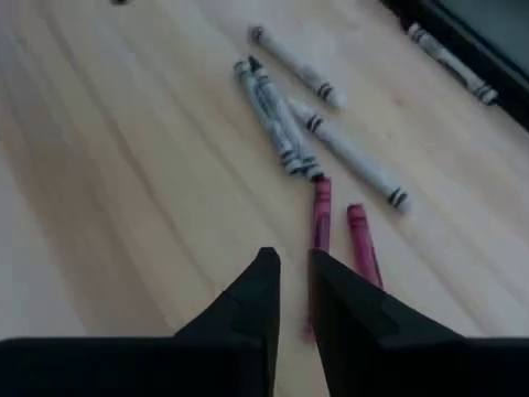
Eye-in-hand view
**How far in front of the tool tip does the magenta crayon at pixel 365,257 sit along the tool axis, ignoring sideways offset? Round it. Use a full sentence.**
The remaining forward travel before the fingers are even with the magenta crayon at pixel 365,257 is 0.05 m.

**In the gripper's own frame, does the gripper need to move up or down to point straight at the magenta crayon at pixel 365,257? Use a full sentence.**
For pointing at the magenta crayon at pixel 365,257, the required vertical shift in the tool frame is down.

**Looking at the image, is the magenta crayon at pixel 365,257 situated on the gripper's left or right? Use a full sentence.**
With the gripper as reference, the magenta crayon at pixel 365,257 sits to the right.

